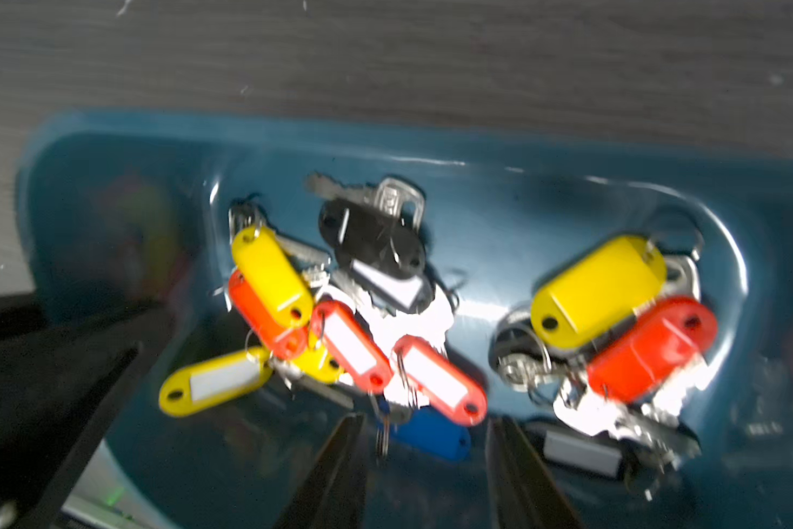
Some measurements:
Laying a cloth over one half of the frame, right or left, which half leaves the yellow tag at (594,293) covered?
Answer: right
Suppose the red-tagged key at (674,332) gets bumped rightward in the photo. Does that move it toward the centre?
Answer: no
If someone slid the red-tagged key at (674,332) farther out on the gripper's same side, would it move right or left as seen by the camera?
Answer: right
